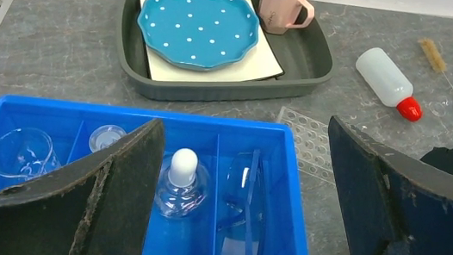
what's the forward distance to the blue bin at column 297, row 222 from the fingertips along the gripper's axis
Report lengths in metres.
0.035 m
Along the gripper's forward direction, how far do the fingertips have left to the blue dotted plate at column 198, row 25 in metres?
0.359 m
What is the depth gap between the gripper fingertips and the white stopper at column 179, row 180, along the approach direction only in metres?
0.069 m
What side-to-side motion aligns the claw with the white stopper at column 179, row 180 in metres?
left 0.073 m
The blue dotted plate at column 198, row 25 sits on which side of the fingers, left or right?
left
